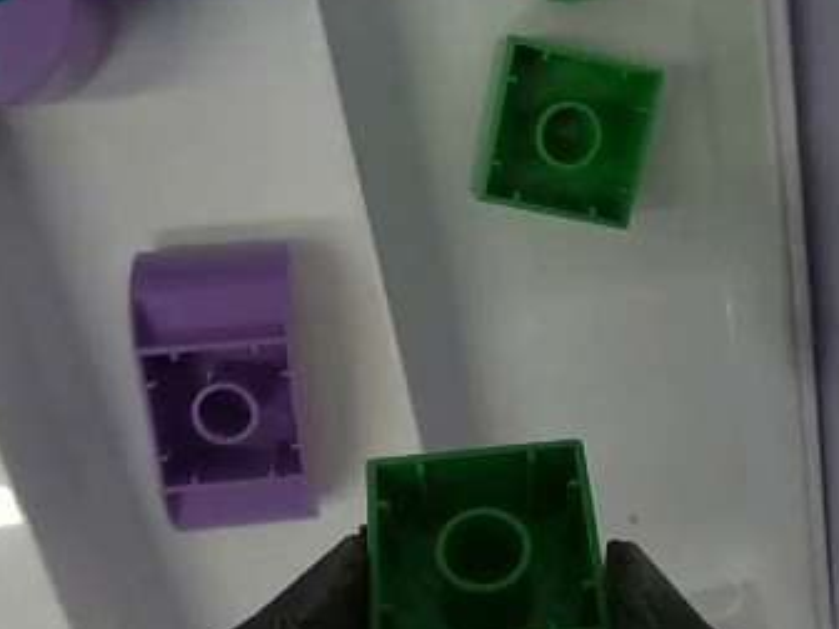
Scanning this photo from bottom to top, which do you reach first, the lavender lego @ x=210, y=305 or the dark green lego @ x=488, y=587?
The dark green lego
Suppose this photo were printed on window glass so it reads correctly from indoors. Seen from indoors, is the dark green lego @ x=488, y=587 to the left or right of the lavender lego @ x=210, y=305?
Right
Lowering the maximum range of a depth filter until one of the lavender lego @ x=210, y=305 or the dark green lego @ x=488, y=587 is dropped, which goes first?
The lavender lego
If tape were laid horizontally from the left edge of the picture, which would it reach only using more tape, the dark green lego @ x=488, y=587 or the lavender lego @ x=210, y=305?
The dark green lego
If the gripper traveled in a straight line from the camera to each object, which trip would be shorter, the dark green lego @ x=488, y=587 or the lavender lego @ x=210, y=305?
The dark green lego
